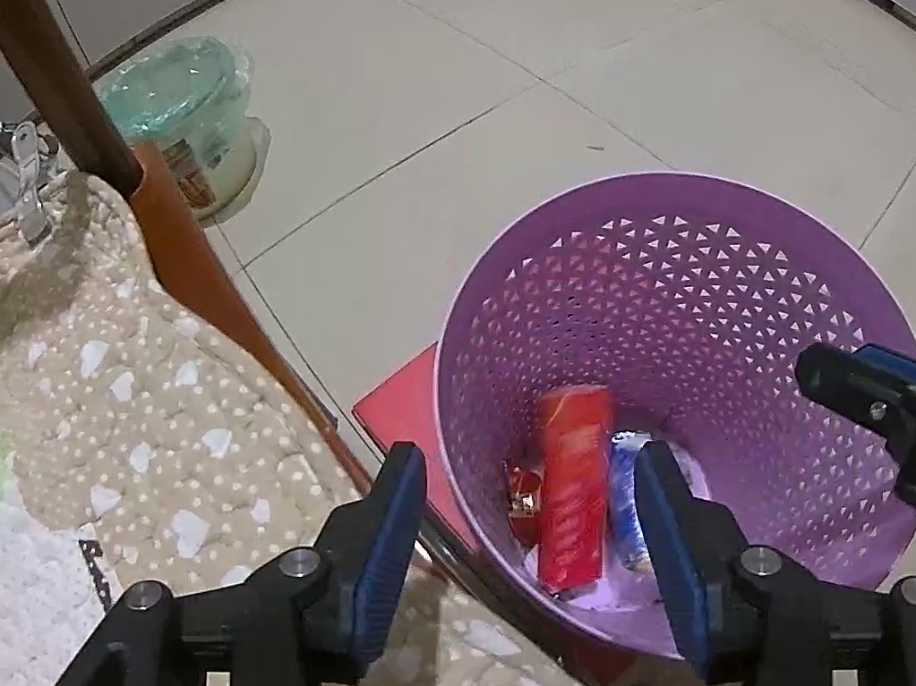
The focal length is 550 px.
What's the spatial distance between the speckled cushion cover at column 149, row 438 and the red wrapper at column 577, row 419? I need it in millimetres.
That's roughly 272 millimetres.

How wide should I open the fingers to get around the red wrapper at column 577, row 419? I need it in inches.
Somewhere near 1.7 inches.

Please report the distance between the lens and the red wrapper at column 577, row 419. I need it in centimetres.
37.3 centimetres.

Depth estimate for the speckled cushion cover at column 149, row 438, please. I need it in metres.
0.165 metres, roughly.

